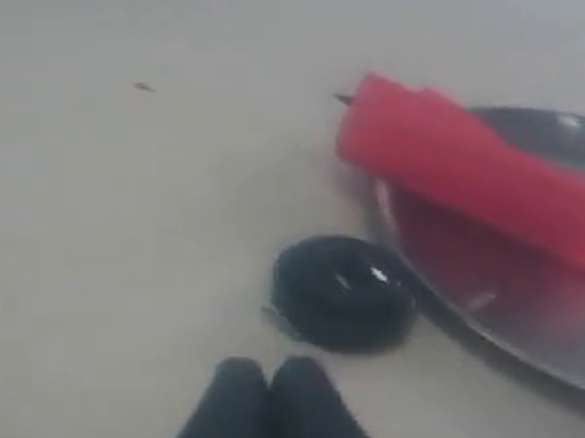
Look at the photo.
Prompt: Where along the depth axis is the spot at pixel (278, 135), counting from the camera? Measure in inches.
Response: Roughly 22 inches

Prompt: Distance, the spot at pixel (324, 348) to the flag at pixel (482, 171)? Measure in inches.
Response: Roughly 5 inches

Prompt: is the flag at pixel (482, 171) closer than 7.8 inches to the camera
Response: No

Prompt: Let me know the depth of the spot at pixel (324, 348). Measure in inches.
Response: Roughly 16 inches

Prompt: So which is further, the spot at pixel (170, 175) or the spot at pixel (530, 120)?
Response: The spot at pixel (530, 120)

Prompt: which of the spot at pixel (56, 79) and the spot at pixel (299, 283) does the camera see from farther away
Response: The spot at pixel (56, 79)

